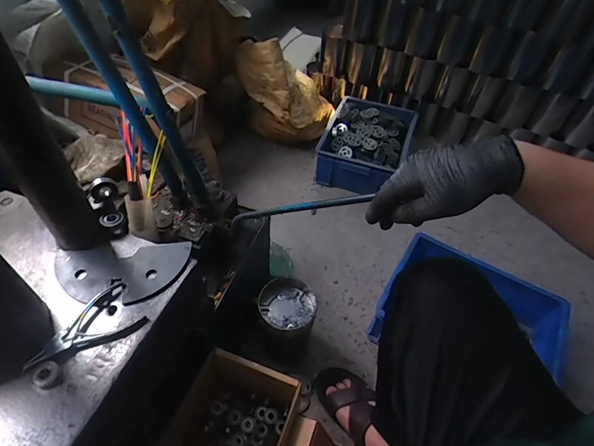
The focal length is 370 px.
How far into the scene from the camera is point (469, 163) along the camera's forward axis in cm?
37.4

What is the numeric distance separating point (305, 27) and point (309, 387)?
7.656ft

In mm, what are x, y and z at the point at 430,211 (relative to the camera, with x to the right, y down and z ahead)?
(144, -12, 396)

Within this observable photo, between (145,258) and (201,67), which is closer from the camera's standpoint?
(145,258)

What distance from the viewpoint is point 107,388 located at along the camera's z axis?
435 mm

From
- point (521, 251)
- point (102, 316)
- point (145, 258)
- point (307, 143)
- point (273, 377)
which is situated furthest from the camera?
point (307, 143)

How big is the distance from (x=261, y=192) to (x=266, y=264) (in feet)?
1.191

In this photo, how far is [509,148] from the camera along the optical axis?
0.373 meters

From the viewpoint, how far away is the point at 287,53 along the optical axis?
2.460 meters

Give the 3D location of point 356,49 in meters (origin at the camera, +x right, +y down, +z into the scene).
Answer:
(0.249, -0.723, 1.536)

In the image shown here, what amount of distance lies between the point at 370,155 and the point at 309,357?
0.744 metres

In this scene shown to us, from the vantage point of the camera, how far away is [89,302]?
19.43 inches

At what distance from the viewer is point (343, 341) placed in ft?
3.184

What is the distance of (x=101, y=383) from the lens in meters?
0.437

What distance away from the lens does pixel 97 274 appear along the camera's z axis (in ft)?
1.756

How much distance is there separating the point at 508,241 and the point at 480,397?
92.1 cm

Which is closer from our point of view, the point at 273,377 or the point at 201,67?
the point at 273,377

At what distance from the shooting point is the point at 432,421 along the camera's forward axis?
473 millimetres

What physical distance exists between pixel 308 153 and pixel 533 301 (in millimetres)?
900

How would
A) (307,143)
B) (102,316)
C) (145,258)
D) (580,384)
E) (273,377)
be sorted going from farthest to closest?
(307,143)
(580,384)
(273,377)
(145,258)
(102,316)

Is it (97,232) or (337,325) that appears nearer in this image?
(97,232)

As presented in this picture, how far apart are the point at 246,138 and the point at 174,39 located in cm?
49.3

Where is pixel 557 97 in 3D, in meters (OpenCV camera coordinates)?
(0.985, -0.475, 1.389)
